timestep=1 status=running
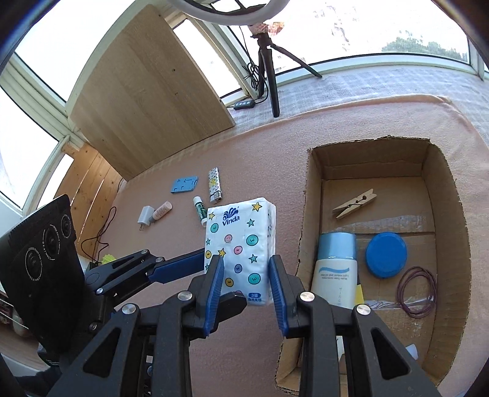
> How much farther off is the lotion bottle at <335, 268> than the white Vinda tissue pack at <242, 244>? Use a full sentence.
How much farther the lotion bottle at <335, 268> is than the white Vinda tissue pack at <242, 244> from the camera: 37 millimetres.
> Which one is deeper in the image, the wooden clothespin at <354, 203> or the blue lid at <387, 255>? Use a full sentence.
Of the blue lid at <387, 255> and the wooden clothespin at <354, 203>, the one sitting further away is the wooden clothespin.
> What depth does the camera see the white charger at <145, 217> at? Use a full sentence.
Seen from the camera, the white charger at <145, 217> lies at a depth of 415 millimetres.
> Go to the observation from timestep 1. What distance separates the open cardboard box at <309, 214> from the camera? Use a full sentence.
The camera sees the open cardboard box at <309, 214> at a depth of 183 millimetres.
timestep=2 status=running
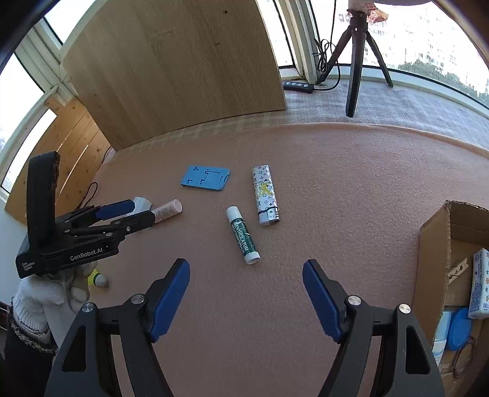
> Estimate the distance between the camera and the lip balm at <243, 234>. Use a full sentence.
The depth of the lip balm at <243, 234> is 202 millimetres.
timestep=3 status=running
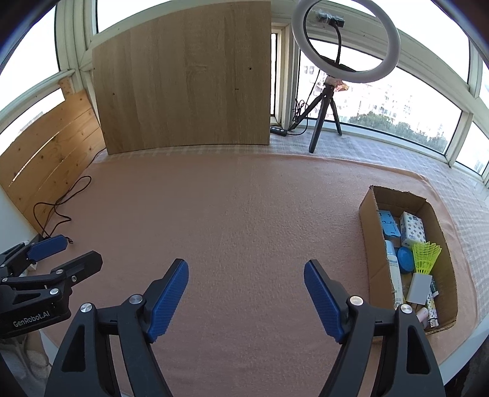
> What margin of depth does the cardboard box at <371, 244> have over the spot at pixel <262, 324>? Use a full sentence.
Relative to the camera, the cardboard box at <371, 244> is deeper than the spot at pixel <262, 324> by 36 millimetres.
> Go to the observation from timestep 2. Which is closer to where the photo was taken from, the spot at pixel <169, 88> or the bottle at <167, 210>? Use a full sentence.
Looking at the spot at pixel <169, 88> and the bottle at <167, 210>, what sits nearer the lens is the bottle at <167, 210>.
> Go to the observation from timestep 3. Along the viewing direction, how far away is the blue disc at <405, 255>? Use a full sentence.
Along the camera's viewing axis, the blue disc at <405, 255> is 234 millimetres out.
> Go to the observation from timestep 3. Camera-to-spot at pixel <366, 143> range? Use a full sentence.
The photo places the spot at pixel <366, 143> at a depth of 516 millimetres.
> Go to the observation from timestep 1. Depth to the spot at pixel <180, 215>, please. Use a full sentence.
From the lens, the spot at pixel <180, 215> is about 374 millimetres away.
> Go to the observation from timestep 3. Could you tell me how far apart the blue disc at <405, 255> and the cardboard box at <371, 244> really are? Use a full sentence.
The distance separating the blue disc at <405, 255> and the cardboard box at <371, 244> is roughly 83 millimetres.
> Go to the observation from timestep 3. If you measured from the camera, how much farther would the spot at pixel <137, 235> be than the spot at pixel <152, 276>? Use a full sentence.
Along the viewing axis, the spot at pixel <137, 235> lies beyond the spot at pixel <152, 276> by 50 millimetres.
